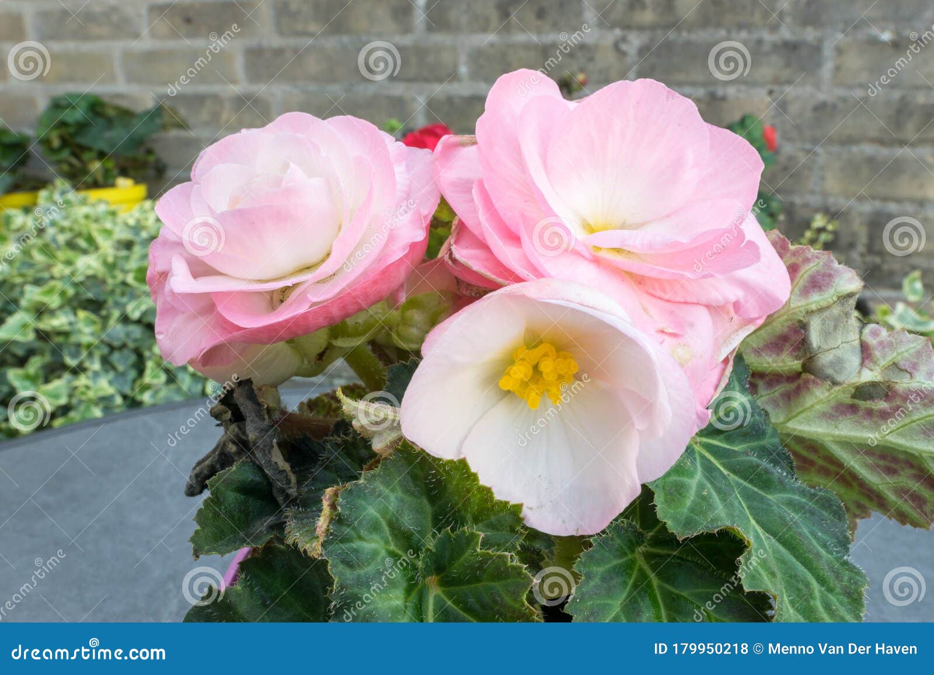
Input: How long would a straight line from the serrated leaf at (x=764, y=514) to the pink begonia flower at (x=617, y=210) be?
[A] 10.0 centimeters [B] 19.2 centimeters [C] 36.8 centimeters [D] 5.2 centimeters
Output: A
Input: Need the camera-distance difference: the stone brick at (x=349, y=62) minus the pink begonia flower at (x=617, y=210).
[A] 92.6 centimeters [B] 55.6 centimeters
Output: A
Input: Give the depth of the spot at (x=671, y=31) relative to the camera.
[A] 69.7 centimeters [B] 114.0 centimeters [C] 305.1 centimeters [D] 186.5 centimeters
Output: B
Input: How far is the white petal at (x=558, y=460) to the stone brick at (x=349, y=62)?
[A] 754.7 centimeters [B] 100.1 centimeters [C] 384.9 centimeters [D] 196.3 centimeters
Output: B
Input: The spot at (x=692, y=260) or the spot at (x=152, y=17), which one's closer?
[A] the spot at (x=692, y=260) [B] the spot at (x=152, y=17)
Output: A
